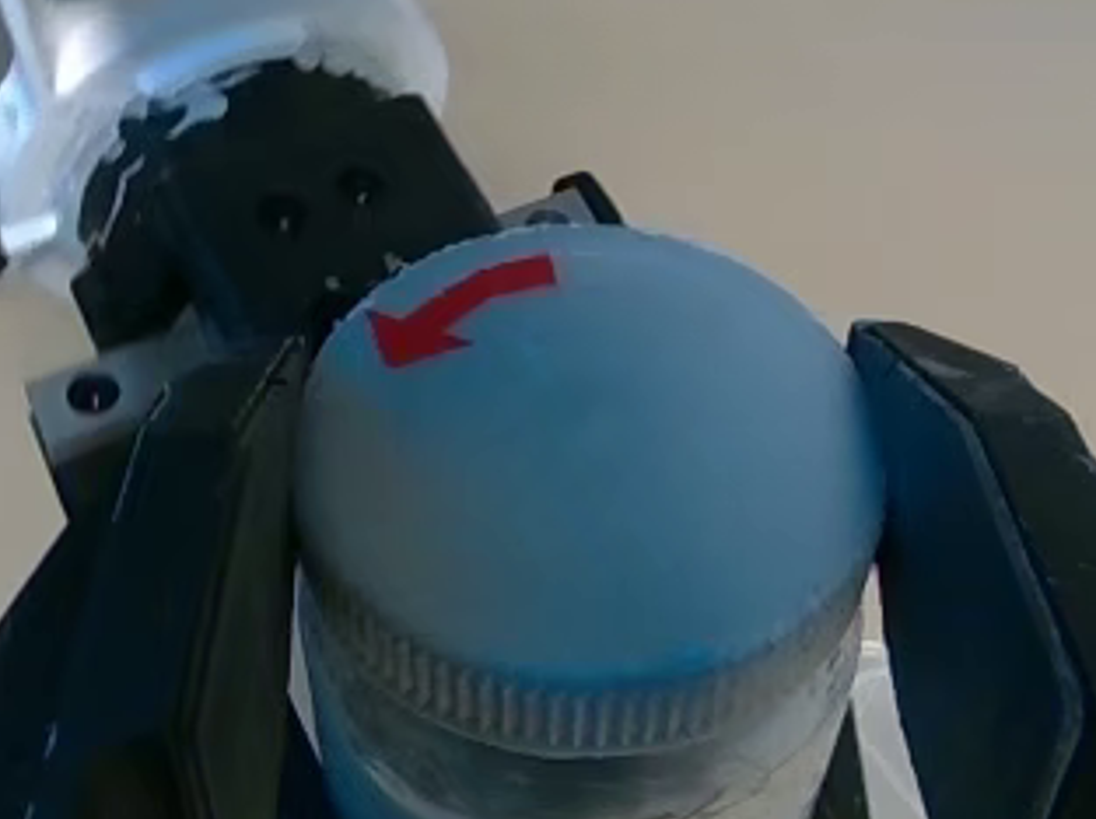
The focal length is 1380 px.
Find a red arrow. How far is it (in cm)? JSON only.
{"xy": [414, 334], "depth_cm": 12.8}
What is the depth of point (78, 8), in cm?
17.3
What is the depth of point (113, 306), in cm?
17.6
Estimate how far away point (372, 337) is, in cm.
12.9
